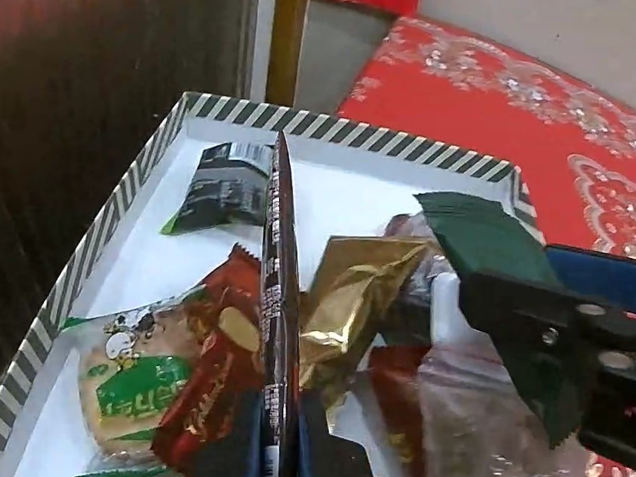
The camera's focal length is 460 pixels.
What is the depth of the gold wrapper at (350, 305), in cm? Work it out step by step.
Actual span ≈ 3.2 cm
Edge pixels: (312, 281), (380, 324)
Span in the image = √((380 - 312)² + (324 - 281)²) = 80 px
Distance = focal length · actual span / span in the image = 460 · 3.2 / 80 = 18.4 cm
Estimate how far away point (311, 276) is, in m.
0.234
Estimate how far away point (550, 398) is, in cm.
11.1
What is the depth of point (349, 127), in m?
0.272
